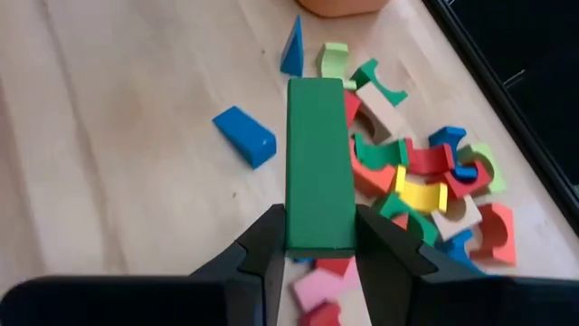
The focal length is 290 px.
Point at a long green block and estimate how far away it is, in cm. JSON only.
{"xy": [320, 206], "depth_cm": 9.8}
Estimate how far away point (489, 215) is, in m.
0.314
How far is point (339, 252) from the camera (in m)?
0.094
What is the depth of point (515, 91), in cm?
124.8
